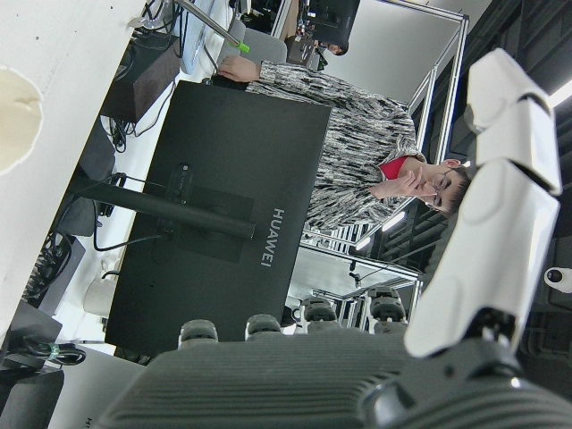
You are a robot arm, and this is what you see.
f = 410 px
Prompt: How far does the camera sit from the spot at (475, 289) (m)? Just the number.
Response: 0.084

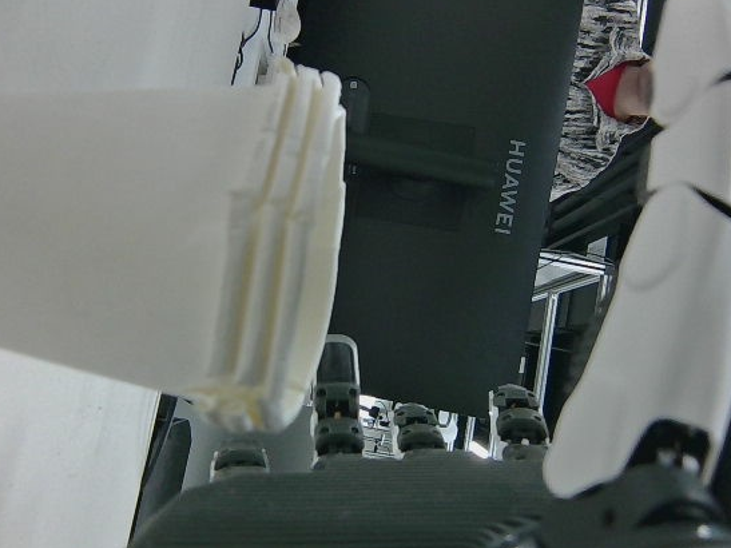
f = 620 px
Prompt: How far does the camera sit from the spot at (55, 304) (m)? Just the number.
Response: 0.168

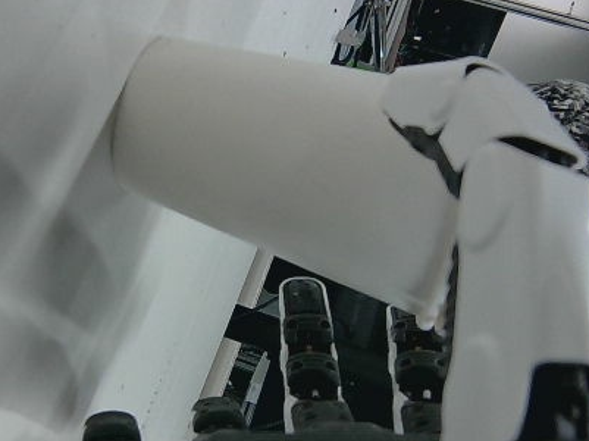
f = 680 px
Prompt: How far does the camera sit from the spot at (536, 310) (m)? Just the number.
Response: 0.081

